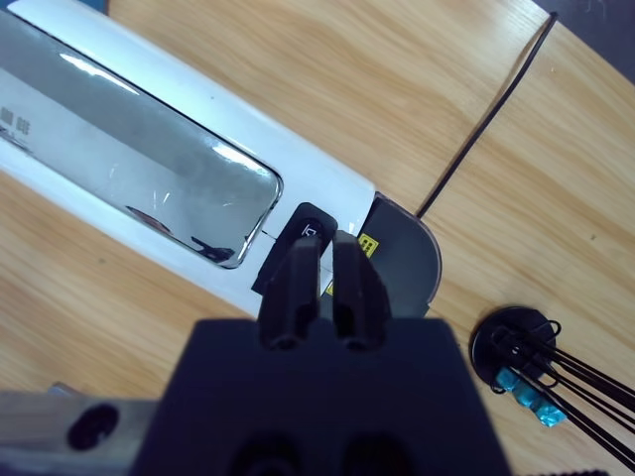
closest between the spot at column 58, row 91 and the spot at column 428, row 122: spot at column 58, row 91
the spot at column 58, row 91 ↔ the spot at column 9, row 363 distance (centimetres): 42.4
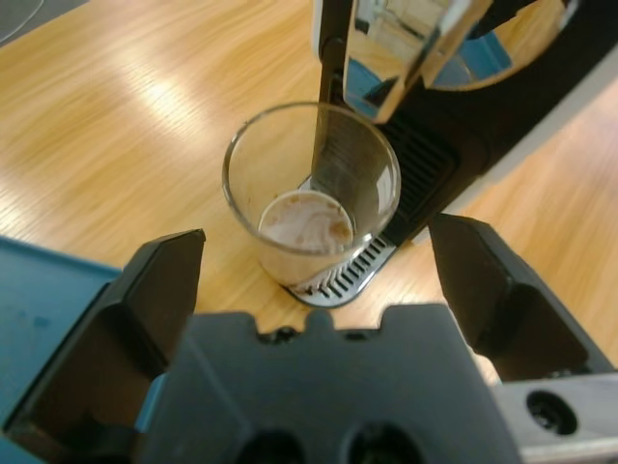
closest between the spot at column 337, row 102 and the spot at column 541, row 188: spot at column 337, row 102
the spot at column 520, row 68 ↔ the desk at pixel column 145, row 86 distance (centimetres): 29.1
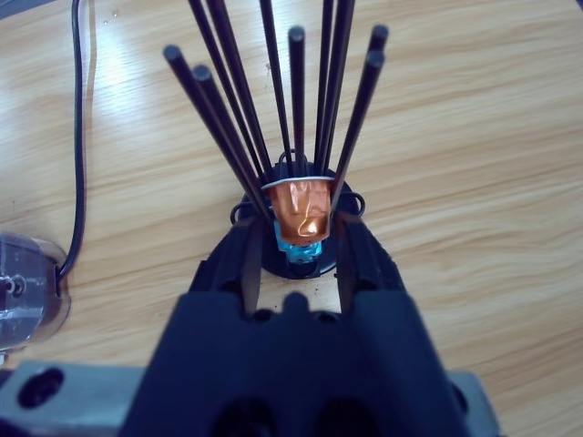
closest between the orange capsule at pixel column 301, row 208 and the spot at column 552, row 74: orange capsule at pixel column 301, row 208
the orange capsule at pixel column 301, row 208 ↔ the spot at column 519, row 236 distance (centimetres): 24.4
